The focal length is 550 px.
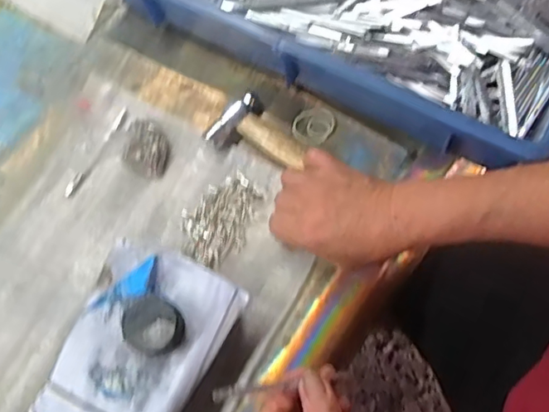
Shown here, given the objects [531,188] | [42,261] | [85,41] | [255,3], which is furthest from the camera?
[85,41]

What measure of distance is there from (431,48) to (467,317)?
257 millimetres

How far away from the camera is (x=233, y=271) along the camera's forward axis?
0.446m

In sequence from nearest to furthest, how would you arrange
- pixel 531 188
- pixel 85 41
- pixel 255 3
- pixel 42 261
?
pixel 531 188 → pixel 42 261 → pixel 255 3 → pixel 85 41

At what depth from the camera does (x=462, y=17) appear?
449mm

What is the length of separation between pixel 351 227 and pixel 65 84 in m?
0.314

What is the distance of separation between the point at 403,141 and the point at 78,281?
29.0cm

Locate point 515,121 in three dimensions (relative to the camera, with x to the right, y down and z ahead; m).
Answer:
(0.187, -0.066, 0.423)

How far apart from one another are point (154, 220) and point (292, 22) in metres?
0.208

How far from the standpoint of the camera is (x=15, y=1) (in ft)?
1.776

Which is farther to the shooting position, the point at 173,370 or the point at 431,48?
the point at 431,48

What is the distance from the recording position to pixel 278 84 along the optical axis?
0.500 m

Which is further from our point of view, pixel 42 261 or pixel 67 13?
pixel 67 13

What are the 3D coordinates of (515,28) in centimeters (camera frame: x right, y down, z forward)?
(19.5, -14.4, 43.9)

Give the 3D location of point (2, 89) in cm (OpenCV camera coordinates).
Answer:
(-25.7, -11.0, 51.9)

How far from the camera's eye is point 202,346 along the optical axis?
380 millimetres

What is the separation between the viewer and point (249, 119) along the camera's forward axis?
18.80 inches

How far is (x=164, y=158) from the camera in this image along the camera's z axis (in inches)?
18.83

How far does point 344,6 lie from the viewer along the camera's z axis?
473 mm

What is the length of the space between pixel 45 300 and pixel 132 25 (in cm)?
28.0

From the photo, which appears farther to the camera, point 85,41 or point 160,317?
point 85,41

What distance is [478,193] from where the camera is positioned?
0.364m

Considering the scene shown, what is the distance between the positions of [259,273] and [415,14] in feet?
0.822
